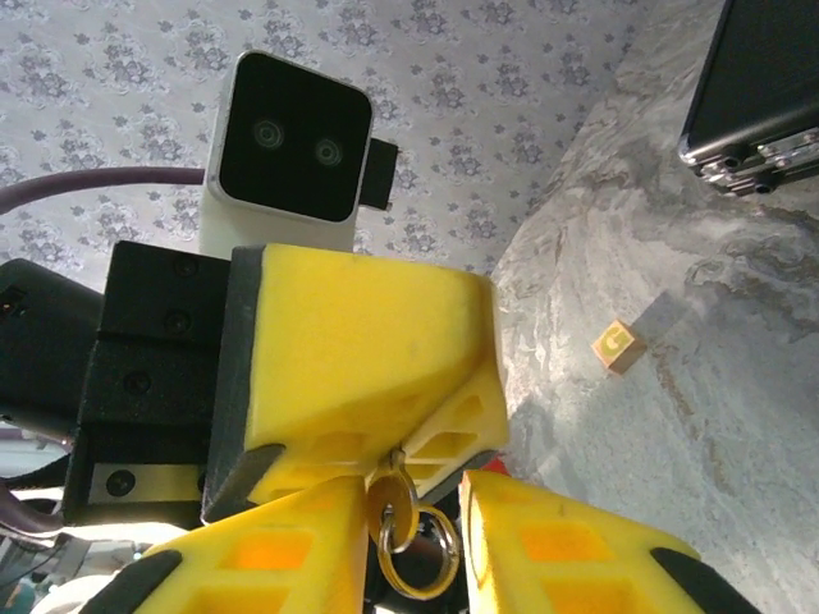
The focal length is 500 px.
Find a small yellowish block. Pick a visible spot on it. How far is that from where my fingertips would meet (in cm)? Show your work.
Where the fingertips would meet: at (416, 496), depth ≈ 9.3 cm
Small yellowish block: at (618, 346), depth ≈ 36.6 cm
Forward = object depth − fingertip depth = 36.6 − 9.3 = 27.3 cm
Right of the fingertips ≈ 15.1 cm
Down from the fingertips ≈ -0.7 cm
Straight-line distance = √(forward² + right² + down²) = √(27.3² + 15.1² + (-0.7)²) = 31.2 cm
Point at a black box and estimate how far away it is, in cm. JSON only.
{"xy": [762, 90], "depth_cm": 28.8}
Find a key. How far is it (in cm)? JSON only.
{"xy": [388, 502], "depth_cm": 8.7}
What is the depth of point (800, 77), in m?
0.268
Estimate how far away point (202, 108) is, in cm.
57.8
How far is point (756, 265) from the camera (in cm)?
31.2
